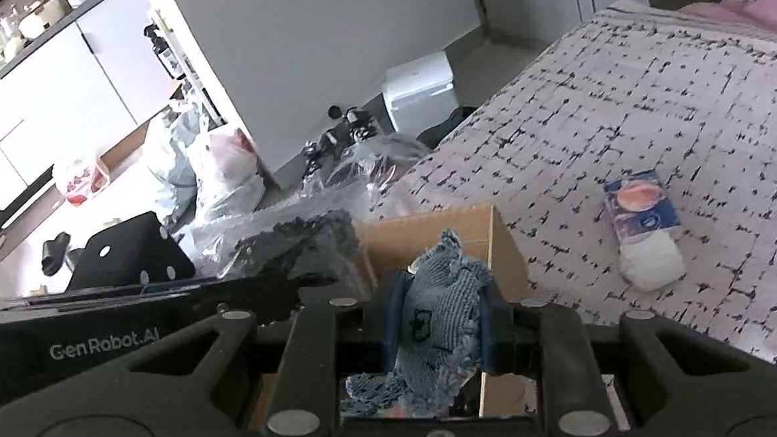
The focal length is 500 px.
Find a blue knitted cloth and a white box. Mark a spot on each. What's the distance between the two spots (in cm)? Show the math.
Blue knitted cloth: at (439, 351), depth ≈ 11.8 cm
White box: at (417, 91), depth ≈ 138.0 cm
Difference across the image ≈ 25.7 cm
Depth difference = 138.0 - 11.8 = 126.2 cm
Total distance = √(difference across the image² + depth difference²) = √(25.7² + 126.2²) = 128.8 cm
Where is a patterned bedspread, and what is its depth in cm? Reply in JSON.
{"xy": [716, 106], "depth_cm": 46.2}
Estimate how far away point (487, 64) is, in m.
1.673
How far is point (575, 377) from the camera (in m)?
0.068
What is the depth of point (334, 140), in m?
1.388
